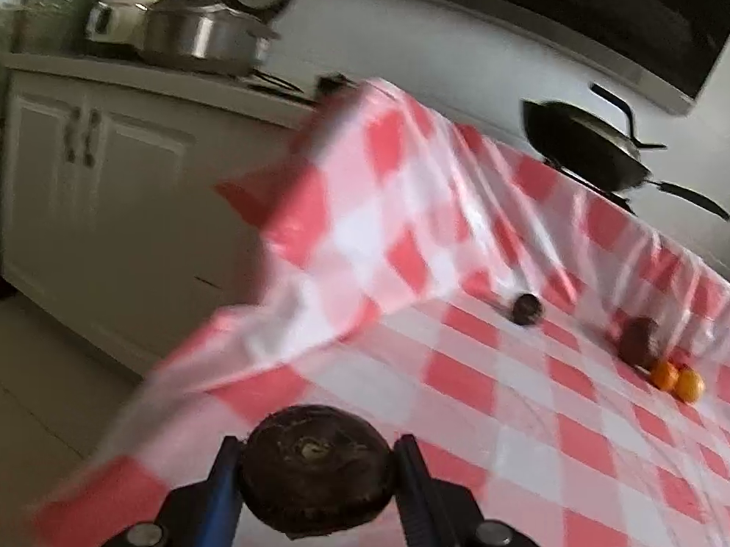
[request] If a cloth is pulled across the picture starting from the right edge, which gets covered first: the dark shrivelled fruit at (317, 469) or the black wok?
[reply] The black wok
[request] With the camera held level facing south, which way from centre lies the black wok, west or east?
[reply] West
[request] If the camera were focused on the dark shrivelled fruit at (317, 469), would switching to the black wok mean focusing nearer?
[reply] No
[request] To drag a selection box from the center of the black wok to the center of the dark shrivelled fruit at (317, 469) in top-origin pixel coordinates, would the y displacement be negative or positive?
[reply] Positive
